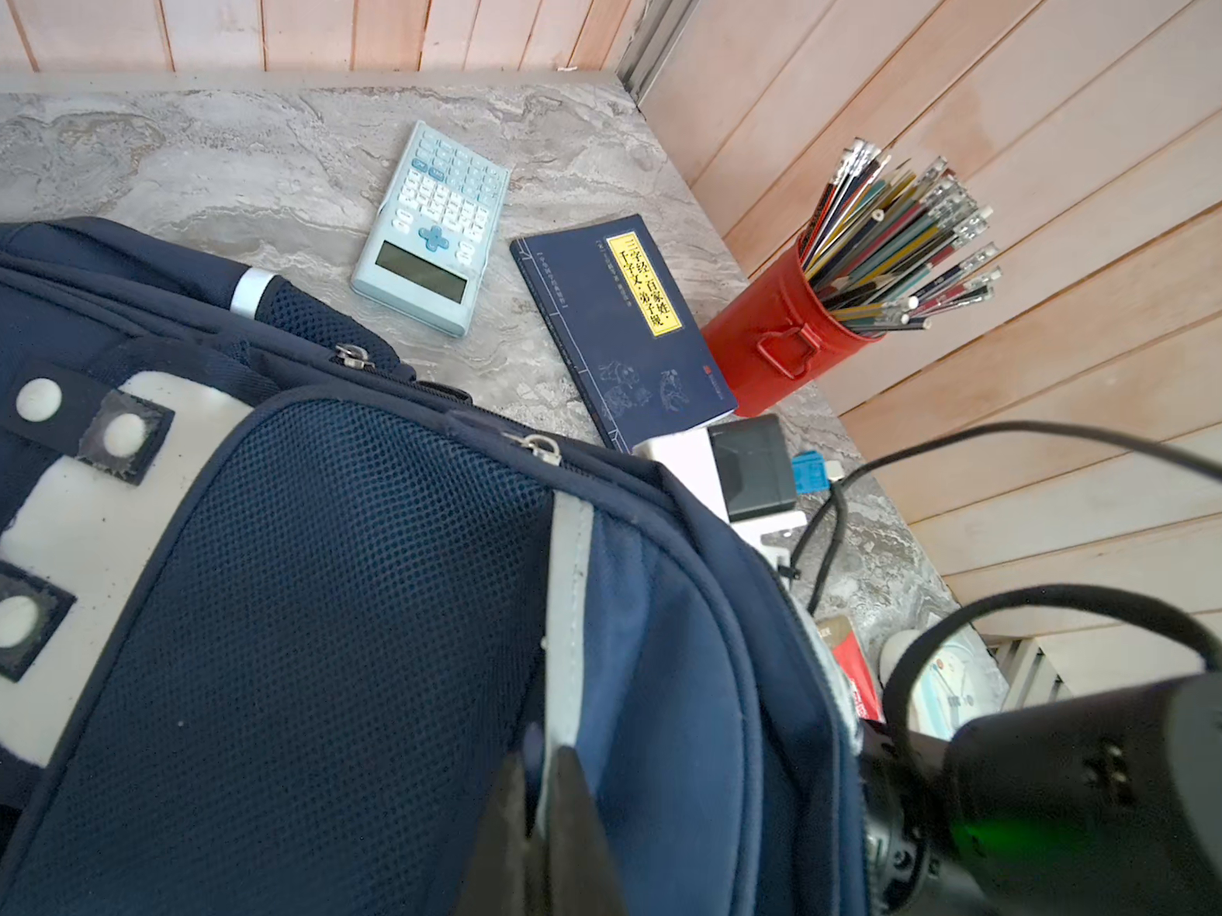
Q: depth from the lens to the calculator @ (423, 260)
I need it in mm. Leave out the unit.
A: 361
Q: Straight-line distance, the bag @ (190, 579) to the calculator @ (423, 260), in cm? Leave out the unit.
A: 27.7
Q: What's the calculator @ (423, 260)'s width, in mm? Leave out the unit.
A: 78
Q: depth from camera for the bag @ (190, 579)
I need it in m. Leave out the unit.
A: 0.141
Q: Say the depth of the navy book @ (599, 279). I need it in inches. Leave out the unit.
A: 17.1
